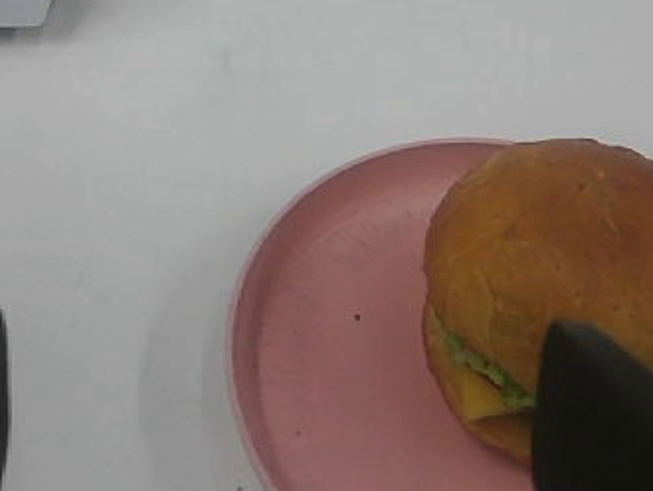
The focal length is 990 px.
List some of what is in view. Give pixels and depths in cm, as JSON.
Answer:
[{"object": "burger", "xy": [578, 260], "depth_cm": 26.7}, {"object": "pink plate", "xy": [323, 341], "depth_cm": 39.5}]

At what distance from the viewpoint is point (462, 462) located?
1.205 feet

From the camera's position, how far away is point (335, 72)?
0.502 m

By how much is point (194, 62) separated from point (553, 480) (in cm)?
41.4

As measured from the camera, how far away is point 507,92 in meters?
0.492

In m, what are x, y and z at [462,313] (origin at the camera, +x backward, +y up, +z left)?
(-0.279, -0.018, -0.037)

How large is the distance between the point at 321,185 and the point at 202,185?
6.7 centimetres

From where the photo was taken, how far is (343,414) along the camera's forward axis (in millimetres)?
377

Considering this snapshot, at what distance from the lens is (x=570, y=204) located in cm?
27.3

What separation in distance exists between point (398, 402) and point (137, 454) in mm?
99

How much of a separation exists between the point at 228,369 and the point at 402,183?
0.118 m

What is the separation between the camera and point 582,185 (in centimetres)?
27.7

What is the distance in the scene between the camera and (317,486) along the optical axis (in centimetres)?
36.0

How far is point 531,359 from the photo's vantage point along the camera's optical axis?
10.66 inches

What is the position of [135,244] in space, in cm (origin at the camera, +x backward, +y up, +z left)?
(-43.6, 0.0, 8.4)

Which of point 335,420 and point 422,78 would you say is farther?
point 422,78

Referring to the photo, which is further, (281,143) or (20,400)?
(281,143)
